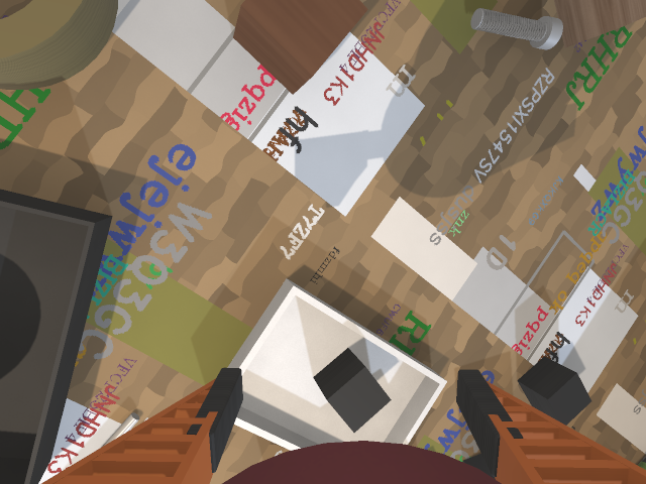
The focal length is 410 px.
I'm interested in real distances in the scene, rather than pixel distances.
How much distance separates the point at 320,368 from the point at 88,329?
13.4 cm

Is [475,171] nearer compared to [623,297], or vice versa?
[475,171]

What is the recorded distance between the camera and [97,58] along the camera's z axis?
0.672ft

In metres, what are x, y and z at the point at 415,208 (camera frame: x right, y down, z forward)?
(0.060, -0.022, 0.267)

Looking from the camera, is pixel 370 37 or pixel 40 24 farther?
pixel 370 37

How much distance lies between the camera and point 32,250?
20.5 cm

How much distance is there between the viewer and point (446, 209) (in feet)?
0.90

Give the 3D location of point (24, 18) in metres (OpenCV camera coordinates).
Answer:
(-0.112, -0.084, 0.155)

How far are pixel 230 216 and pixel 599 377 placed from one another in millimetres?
322

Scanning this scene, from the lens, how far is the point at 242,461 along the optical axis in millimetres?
256

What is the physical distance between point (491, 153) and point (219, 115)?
0.585 feet

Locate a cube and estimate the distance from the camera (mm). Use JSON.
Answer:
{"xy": [351, 389], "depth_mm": 235}

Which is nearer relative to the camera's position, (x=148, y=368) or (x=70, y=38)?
(x=70, y=38)

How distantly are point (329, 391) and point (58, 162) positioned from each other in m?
0.19

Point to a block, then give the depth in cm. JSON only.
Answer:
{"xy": [295, 34], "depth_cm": 18.9}

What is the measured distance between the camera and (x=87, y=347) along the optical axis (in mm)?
221

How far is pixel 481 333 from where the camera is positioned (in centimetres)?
29.6

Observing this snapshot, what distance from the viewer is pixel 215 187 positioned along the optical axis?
9.03 inches

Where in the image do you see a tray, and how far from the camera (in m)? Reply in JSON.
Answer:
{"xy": [302, 355], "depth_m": 0.255}

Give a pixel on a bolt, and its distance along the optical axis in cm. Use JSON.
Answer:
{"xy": [520, 27], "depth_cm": 25.6}

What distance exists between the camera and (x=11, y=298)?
0.674 feet
